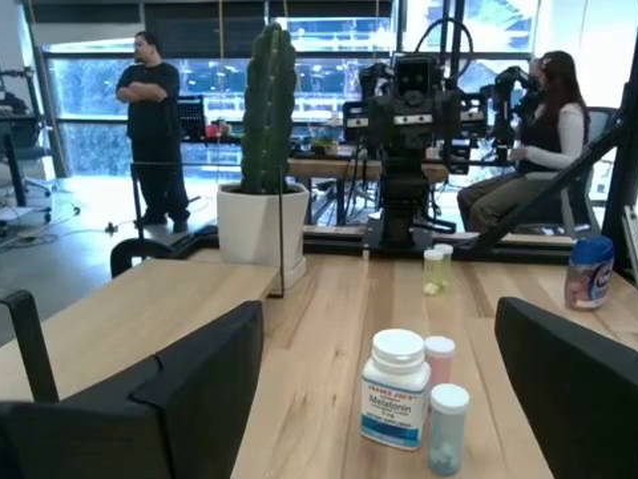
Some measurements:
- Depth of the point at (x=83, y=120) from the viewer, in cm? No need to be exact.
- Estimated at 461 centimetres.
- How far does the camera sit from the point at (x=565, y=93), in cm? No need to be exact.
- Around 203 centimetres.
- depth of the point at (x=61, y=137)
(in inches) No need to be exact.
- I'd estimate 183 inches.
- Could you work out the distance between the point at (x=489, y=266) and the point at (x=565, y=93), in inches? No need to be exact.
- It comes to 70 inches.
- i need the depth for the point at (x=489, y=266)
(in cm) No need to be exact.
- Its depth is about 71 centimetres.
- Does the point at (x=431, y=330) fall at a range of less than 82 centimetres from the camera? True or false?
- True
